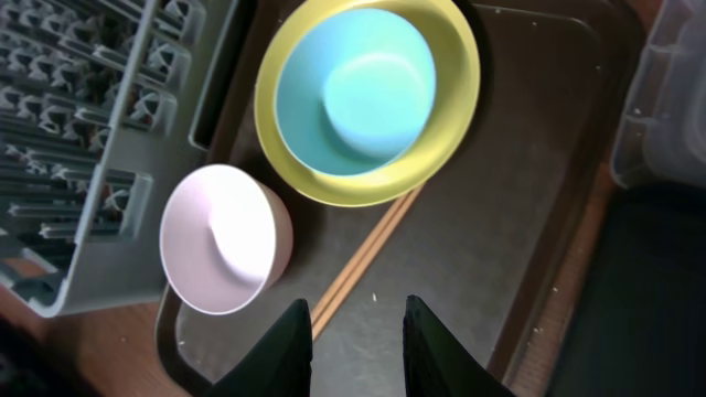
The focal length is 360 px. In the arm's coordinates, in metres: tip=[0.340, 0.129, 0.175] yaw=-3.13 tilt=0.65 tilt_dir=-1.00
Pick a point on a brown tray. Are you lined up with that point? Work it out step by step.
Brown tray: at (471, 254)
Going straight down, the gripper lands at: (442, 269)
Error right in the picture ≈ 0.021 m
Error up in the picture ≈ 0.012 m
Picture right, in the arm's axes = (cos(yaw), sin(yaw)) = (cos(-3.13), sin(-3.13)) = (-1.000, -0.012)
Picture up, in the arm's axes = (-sin(yaw), cos(yaw)) = (0.012, -1.000)
Move = error right × picture right + error up × picture up = 0.021 × (-1.000, -0.012) + 0.012 × (0.012, -1.000) = (-0.021, -0.012) m
Target = tip + move = (0.340, 0.129) + (-0.021, -0.012) = (0.319, 0.117) m
Distance to move = √((-0.021)² + (-0.012)²) = 0.024 m
Lined up (within 0.02 m)? 0.024 ≥ 0.02, so no
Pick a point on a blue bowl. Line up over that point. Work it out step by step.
Blue bowl: at (356, 87)
Going straight down, the gripper lands at: (442, 269)
Error right in the picture ≈ -0.065 m
Error up in the picture ≈ 0.147 m
Picture right, in the arm's axes = (cos(yaw), sin(yaw)) = (cos(-3.13), sin(-3.13)) = (-1.000, -0.012)
Picture up, in the arm's axes = (-sin(yaw), cos(yaw)) = (0.012, -1.000)
Move = error right × picture right + error up × picture up = -0.065 × (-1.000, -0.012) + 0.147 × (0.012, -1.000) = (0.067, -0.146) m
Target = tip + move = (0.340, 0.129) + (0.067, -0.146) = (0.407, -0.017) m
Distance to move = √(0.067² + (-0.146)²) = 0.161 m
Already lined up (within 0.02 m)? 0.161 ≥ 0.02, so no
